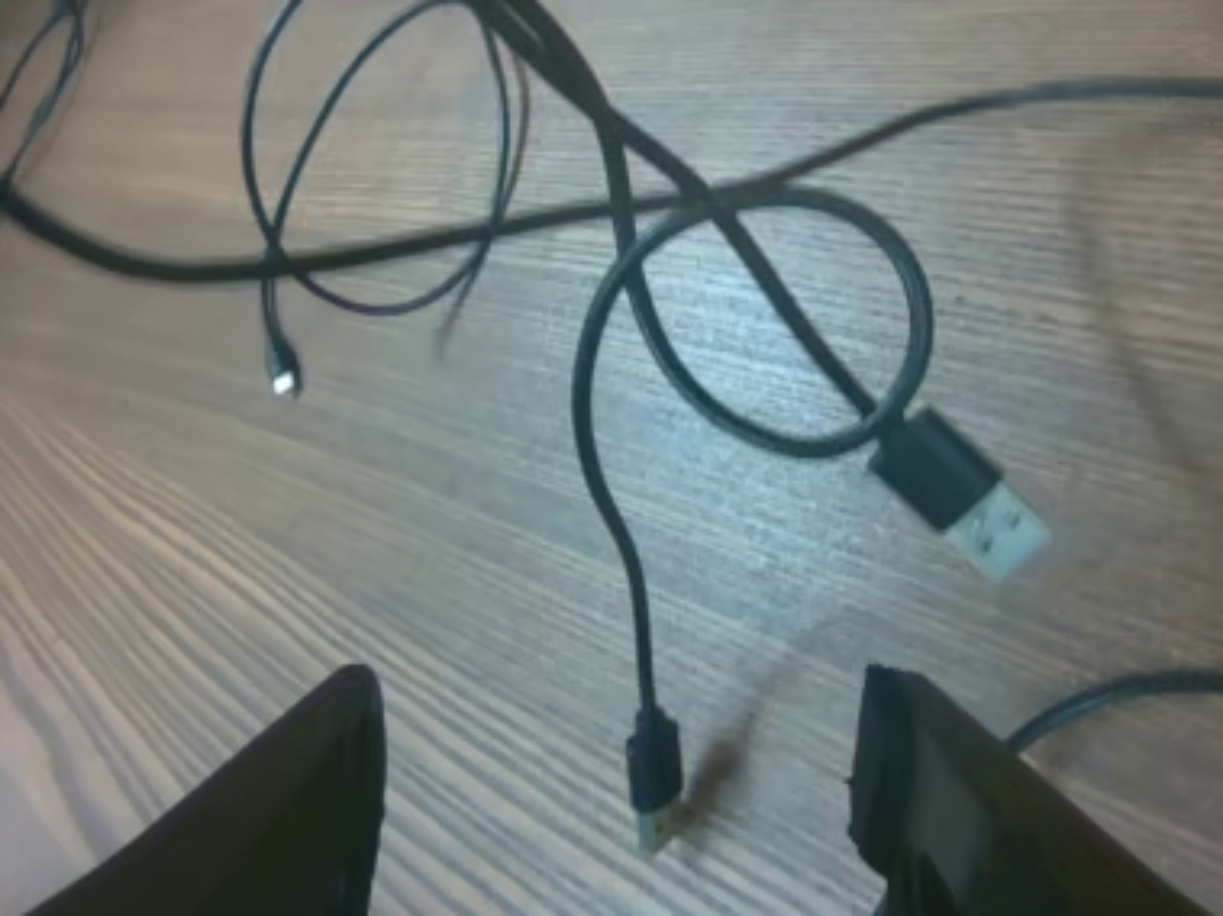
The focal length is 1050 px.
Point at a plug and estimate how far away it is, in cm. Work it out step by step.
Position in the image: (656, 740)
Edges: (655, 707), (655, 853)
Apparent size = 853 − 707 = 146 px
Real size ≈ 3.5 cm
Depth = focal length × real size / apparent size = 1050 × 3.5 / 146 = 25.2 cm
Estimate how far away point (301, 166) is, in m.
0.448
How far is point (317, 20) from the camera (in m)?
0.473
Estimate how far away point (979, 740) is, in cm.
7.7
